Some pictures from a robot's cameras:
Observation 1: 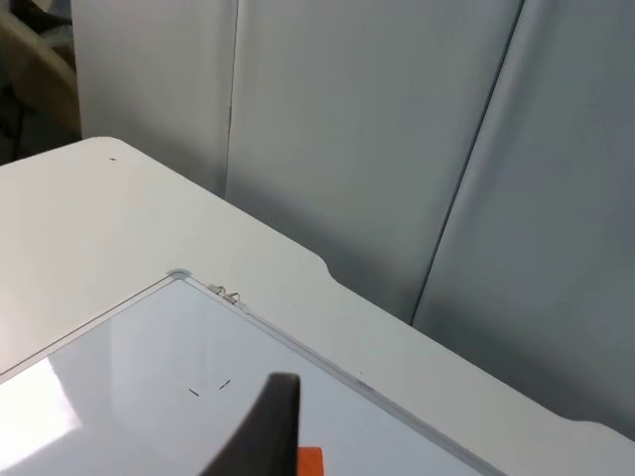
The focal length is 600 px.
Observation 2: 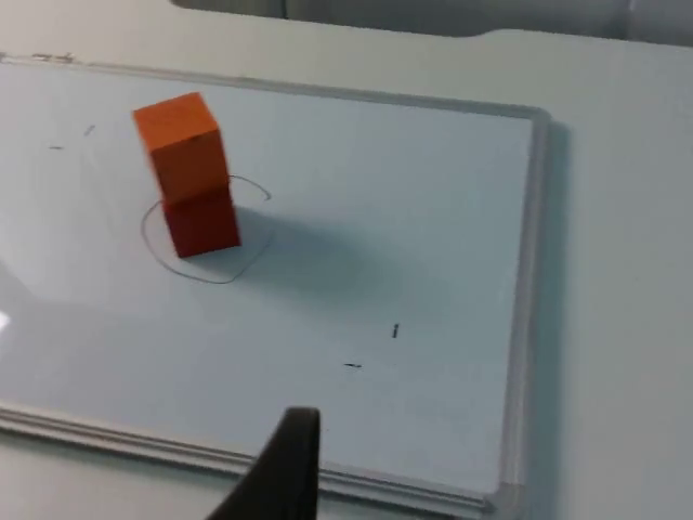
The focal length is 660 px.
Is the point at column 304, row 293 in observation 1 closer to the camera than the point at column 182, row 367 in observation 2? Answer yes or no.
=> No.
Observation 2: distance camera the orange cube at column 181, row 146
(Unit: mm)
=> 434 mm.
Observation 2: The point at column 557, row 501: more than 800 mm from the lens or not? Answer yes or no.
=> No.
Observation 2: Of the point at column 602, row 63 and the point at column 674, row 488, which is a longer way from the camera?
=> The point at column 602, row 63.
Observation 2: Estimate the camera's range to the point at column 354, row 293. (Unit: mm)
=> 476 mm.
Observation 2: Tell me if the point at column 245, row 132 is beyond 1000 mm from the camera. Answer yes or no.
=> No.
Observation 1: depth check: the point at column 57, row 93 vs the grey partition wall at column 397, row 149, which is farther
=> The point at column 57, row 93.
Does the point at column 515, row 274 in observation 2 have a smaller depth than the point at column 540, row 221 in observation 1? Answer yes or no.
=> Yes.
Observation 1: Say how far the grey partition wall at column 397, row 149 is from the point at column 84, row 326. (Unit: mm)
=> 436 mm.
